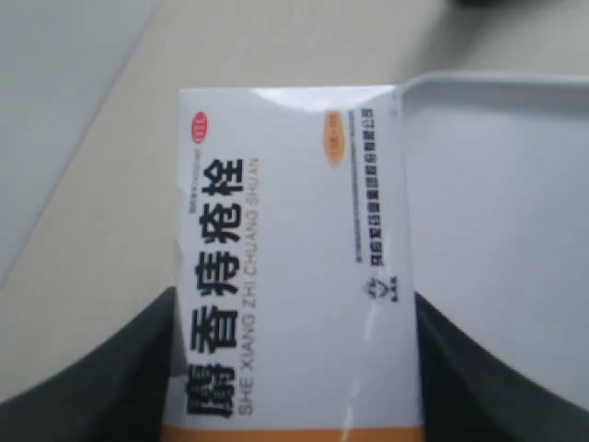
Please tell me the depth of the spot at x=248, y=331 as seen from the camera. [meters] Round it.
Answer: 0.09 meters
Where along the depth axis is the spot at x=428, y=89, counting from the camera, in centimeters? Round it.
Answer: 29 centimeters
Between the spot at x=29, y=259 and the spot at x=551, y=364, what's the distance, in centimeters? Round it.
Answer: 43 centimeters
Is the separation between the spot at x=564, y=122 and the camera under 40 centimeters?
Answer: Yes
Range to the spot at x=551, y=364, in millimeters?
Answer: 200 millimeters
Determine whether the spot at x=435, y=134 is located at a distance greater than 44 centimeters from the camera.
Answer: No
